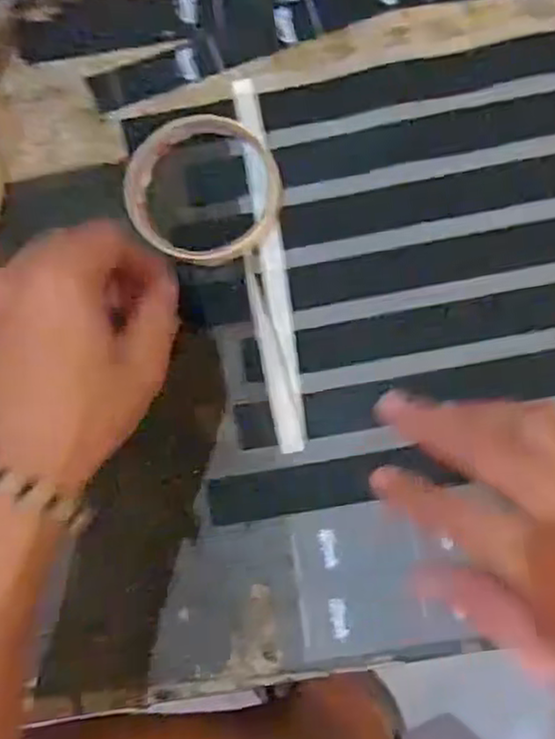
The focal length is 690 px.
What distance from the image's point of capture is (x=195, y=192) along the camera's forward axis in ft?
1.364

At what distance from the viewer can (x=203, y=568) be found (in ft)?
1.243

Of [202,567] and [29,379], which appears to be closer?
[29,379]

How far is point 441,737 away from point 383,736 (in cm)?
8.7

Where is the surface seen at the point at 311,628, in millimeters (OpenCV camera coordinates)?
(19, 137, 357)

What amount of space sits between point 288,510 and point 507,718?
1.599ft

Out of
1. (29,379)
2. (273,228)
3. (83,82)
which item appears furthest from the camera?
(83,82)

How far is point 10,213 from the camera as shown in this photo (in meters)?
0.451

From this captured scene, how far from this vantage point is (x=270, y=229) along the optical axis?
1.329 feet

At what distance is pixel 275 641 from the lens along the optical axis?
0.362 m

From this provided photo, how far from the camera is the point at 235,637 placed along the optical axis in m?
0.367

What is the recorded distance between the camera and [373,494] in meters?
0.310

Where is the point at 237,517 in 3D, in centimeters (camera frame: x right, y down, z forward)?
(-1.9, 8.1, 37.7)

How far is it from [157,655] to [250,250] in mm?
225

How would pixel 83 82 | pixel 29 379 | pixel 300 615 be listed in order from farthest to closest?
pixel 83 82
pixel 300 615
pixel 29 379

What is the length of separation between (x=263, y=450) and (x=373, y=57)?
235mm

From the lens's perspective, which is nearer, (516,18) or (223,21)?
(516,18)

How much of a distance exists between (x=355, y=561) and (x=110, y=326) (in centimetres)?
16.9

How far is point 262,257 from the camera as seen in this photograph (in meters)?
0.401

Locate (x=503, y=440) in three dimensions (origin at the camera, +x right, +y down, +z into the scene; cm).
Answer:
(9.5, 3.0, 27.8)

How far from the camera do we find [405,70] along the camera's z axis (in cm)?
40.3

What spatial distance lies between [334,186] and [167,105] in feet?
0.362
